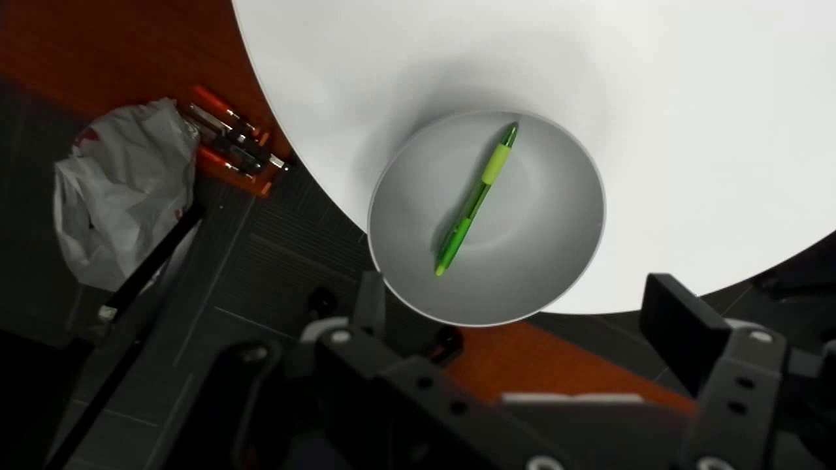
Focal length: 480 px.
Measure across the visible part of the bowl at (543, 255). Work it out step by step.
Actual size ≈ 16.7 cm
Edge pixels: (371, 254), (600, 180)
Size in the image = √((600 - 371)² + (254 - 180)²) = 241 px
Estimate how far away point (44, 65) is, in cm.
101.0
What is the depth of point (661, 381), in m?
1.42
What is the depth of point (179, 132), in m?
1.01
